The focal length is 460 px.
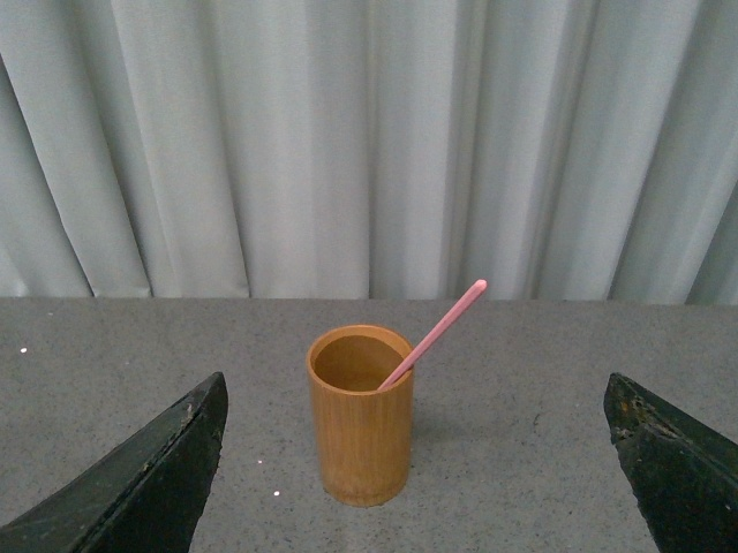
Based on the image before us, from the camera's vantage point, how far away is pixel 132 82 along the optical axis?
48.5 centimetres

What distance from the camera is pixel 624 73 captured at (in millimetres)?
536

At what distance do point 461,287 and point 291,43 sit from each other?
40.7cm

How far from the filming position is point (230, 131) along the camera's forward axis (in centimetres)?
55.8

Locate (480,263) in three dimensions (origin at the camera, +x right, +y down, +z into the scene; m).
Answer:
(0.162, -0.027, 0.676)

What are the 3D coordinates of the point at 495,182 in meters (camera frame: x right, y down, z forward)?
(0.168, -0.133, 0.612)

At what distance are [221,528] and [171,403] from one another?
16.2 centimetres

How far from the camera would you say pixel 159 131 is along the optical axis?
516 millimetres

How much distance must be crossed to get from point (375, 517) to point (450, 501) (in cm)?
6.4

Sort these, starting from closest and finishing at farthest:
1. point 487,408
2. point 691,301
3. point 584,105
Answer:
point 487,408 → point 584,105 → point 691,301

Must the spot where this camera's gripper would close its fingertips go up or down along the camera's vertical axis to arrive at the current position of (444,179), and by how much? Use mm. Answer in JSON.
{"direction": "up", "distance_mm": 151}

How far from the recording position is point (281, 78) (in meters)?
0.510

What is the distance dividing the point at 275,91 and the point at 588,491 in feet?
1.682

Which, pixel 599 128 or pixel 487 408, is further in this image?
pixel 599 128

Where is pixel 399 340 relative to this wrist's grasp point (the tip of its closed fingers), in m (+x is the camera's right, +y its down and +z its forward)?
(0.016, 0.024, 0.265)

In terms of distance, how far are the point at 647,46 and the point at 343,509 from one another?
0.579m

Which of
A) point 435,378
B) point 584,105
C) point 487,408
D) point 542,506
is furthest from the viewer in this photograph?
point 584,105

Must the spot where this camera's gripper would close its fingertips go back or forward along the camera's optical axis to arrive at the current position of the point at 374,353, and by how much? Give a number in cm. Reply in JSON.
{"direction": "forward", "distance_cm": 28.4}

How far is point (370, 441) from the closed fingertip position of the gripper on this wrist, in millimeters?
256

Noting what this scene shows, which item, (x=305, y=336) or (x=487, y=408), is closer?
(x=487, y=408)

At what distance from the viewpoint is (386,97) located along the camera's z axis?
549 millimetres

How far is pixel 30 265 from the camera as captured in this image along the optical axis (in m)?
0.625

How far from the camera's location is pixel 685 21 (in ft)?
1.596

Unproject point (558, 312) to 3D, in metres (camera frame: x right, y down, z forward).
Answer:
(0.258, 0.042, 0.626)

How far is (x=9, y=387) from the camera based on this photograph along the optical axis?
19.59 inches

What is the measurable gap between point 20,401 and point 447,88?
57.6 cm
